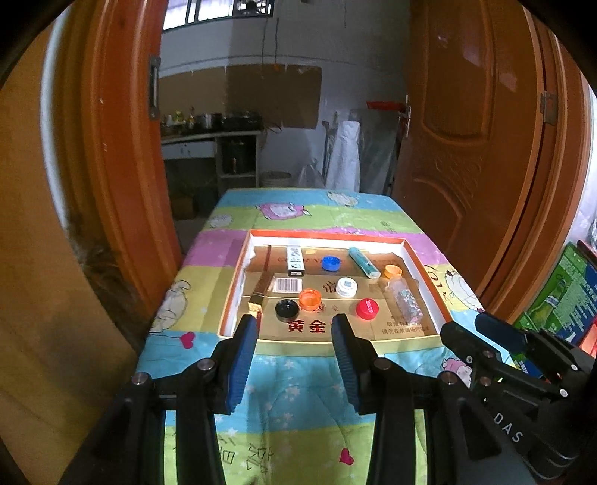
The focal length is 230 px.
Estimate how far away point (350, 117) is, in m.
1.900
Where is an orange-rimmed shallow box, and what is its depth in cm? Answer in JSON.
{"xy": [239, 284], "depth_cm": 32.3}
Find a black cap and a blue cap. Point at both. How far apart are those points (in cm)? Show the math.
Black cap: pixel (286, 309), depth ≈ 28.9 cm
Blue cap: pixel (331, 263), depth ≈ 37.8 cm
Gap across the image ≈ 9.1 cm
Depth gap = 37.8 − 28.9 = 8.9 cm
Total distance = √(gap across the image² + depth gap²) = √(9.1² + 8.9²) = 12.7 cm
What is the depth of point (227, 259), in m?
0.382
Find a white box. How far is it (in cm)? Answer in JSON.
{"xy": [295, 258], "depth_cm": 36.9}
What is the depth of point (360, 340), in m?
0.096
